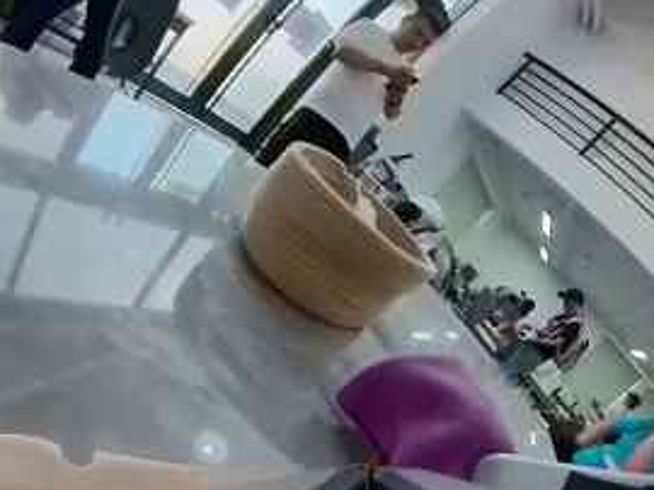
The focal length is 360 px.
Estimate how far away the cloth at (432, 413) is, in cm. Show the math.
Actual size ≈ 6.5 cm
Endpoints: (381, 455), (474, 381)
Size in the image = √((474 - 381)² + (455 - 381)²) = 119 px
Distance = focal length × actual size / size in the image = 360 × 6.5 / 119 = 19.7 cm
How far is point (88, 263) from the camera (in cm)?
16.2
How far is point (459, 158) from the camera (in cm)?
576.0
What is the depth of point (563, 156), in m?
4.288
